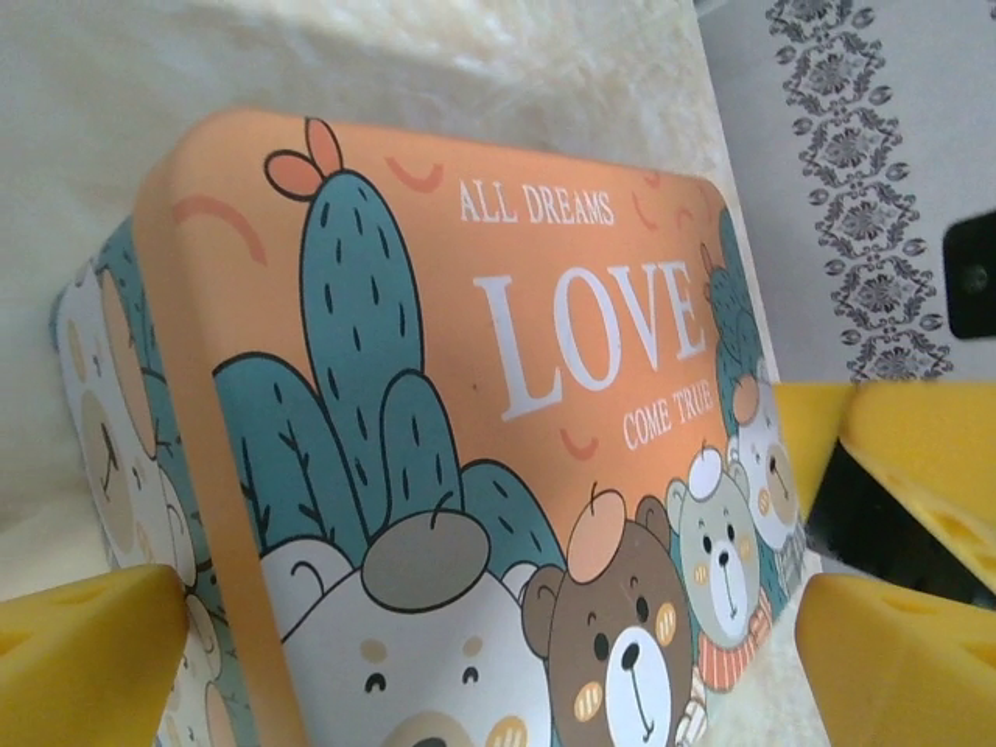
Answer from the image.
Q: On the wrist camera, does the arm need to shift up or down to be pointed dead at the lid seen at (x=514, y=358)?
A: Up
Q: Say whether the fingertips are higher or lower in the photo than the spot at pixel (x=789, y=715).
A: Higher
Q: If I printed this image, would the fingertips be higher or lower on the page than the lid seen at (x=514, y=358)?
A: Lower
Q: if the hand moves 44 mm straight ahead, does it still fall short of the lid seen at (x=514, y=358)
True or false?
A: False
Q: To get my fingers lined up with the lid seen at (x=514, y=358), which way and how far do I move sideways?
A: Right by 3 mm
